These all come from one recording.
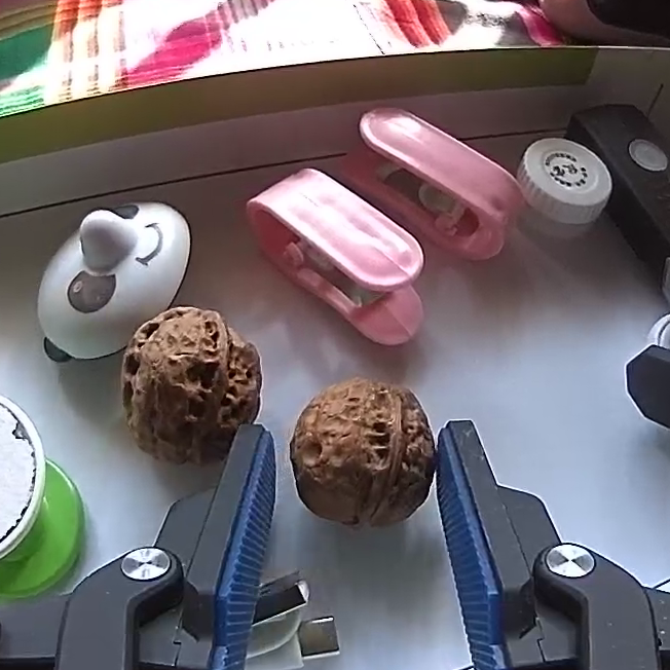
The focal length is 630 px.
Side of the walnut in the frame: left.
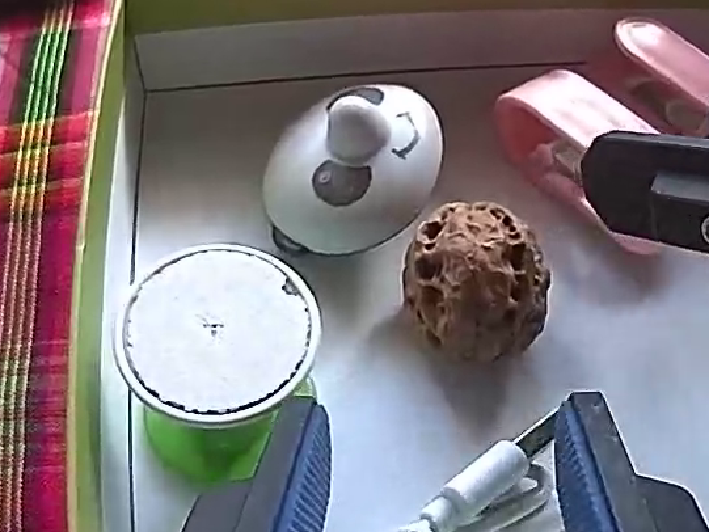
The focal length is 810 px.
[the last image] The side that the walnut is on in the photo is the right.
